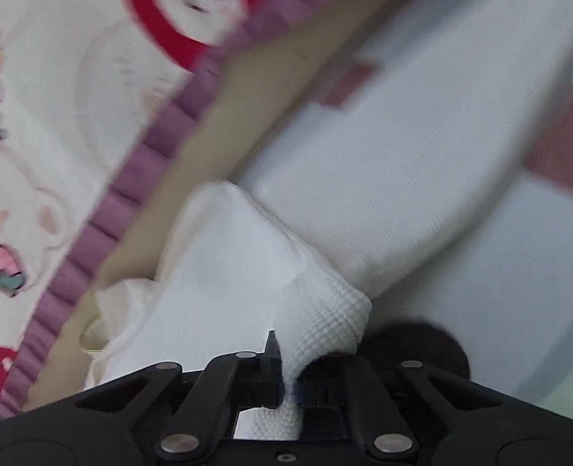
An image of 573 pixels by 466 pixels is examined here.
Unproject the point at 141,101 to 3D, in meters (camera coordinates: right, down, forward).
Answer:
(-0.155, -0.144, 0.350)

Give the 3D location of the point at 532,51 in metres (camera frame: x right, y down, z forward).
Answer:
(0.157, -0.120, 0.170)

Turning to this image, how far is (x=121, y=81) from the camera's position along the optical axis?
1.095ft

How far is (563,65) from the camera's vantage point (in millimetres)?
147

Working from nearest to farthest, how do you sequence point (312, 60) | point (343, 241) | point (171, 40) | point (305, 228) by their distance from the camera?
point (343, 241) < point (305, 228) < point (171, 40) < point (312, 60)

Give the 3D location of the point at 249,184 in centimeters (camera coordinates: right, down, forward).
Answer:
(-3.8, -5.0, 37.2)

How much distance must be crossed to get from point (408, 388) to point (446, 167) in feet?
0.444

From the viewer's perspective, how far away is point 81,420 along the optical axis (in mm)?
56

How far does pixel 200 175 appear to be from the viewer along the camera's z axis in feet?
1.345

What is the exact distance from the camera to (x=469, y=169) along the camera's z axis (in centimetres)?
16.5

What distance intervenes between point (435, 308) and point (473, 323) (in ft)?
0.063

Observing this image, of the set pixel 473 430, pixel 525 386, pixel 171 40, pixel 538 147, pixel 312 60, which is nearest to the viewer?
pixel 473 430

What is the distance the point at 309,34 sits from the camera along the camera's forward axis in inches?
14.99

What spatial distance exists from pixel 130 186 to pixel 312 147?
0.209 m

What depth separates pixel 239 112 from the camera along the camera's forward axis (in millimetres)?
395

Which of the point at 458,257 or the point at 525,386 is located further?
the point at 458,257

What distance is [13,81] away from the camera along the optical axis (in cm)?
29.0

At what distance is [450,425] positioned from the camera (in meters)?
0.057

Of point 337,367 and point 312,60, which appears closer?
point 337,367

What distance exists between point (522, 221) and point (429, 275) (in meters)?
0.049

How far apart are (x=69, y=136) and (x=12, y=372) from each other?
0.394 meters

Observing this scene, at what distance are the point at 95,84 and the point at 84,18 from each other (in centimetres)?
7.9

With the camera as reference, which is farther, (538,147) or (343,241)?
(343,241)
